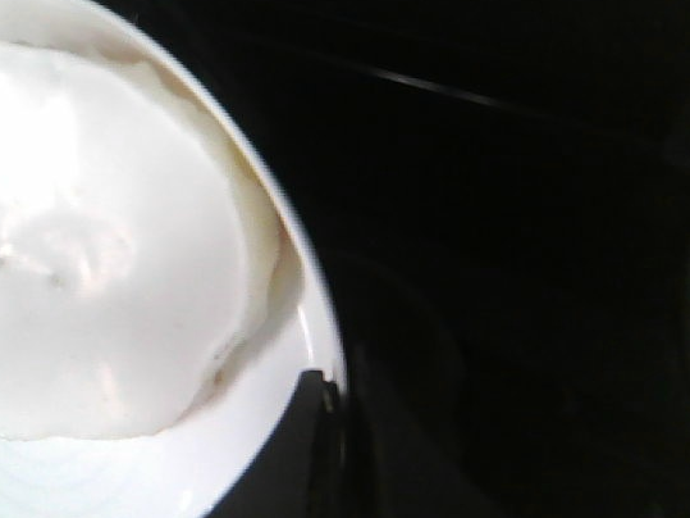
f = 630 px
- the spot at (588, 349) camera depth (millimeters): 216
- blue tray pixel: no blue tray visible
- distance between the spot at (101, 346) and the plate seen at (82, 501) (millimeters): 39
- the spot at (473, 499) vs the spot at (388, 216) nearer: spot at (473, 499)
